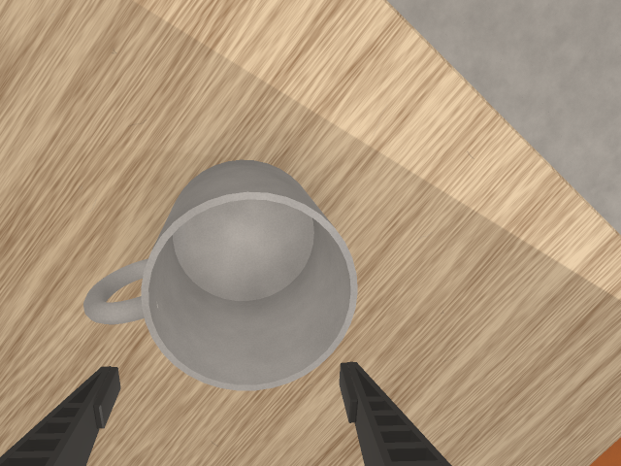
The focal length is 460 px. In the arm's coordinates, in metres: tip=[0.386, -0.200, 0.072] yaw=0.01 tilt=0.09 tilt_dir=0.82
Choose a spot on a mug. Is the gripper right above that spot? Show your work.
Mug: at (240, 281)
Going straight down, the gripper lands at: (229, 254)
Offset right in the picture: about 0.007 m
Offset up in the picture: about -0.018 m
Picture right, in the arm's axes = (cos(yaw), sin(yaw)) = (cos(0.01), sin(0.01)) = (1.000, 0.010)
Picture up, in the arm's axes = (-sin(yaw), cos(yaw)) = (-0.010, 1.000)
Move = offset right * picture right + offset up * picture up = 0.007 * (1.000, 0.010) + (-0.018) * (-0.010, 1.000) = (0.007, -0.018) m
Target = tip + move = (0.386, -0.200) + (0.007, -0.018) = (0.393, -0.218) m
Length of the move = sqrt(0.007^2 + (-0.018)^2) = 0.019 m
Lined up (within 0.02 m)? 0.019 < 0.02, so yes
